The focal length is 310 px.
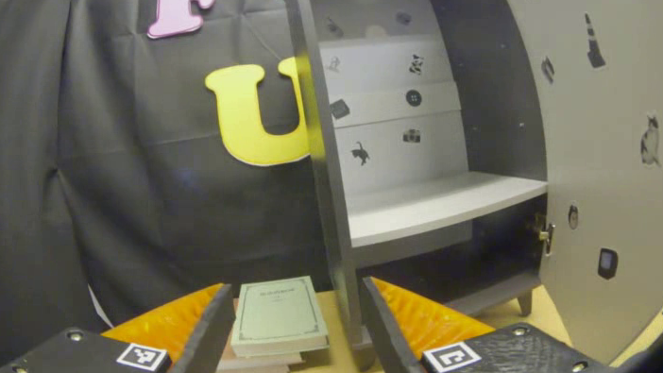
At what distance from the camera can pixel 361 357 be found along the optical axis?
1.739ft

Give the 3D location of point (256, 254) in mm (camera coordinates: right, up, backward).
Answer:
(-200, -219, -799)

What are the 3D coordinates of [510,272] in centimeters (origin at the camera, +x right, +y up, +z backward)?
(35.5, -20.8, -50.5)

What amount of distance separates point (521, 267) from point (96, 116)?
113.9cm

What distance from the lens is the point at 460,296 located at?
1.587 ft

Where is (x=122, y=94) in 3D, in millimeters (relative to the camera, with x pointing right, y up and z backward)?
(-593, 274, -668)

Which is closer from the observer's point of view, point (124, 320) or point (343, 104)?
point (343, 104)

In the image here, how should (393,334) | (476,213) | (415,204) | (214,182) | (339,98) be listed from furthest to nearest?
(214,182) > (339,98) > (415,204) > (476,213) > (393,334)

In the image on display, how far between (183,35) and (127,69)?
205 mm

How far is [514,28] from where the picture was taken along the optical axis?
381mm

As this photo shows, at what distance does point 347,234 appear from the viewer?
37.1 cm

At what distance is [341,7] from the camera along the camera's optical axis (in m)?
0.590

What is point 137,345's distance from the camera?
85 millimetres

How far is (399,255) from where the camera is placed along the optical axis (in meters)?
0.693

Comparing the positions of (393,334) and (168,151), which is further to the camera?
(168,151)

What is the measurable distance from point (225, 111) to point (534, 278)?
2.713ft

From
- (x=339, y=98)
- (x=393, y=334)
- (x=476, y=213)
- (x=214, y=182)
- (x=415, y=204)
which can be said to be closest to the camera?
(x=393, y=334)

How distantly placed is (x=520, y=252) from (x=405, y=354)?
575 mm

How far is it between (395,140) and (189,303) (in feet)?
1.965

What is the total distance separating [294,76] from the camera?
0.736 m

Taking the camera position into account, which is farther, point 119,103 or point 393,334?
point 119,103

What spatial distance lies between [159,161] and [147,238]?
0.261 m

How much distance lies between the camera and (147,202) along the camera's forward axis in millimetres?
726
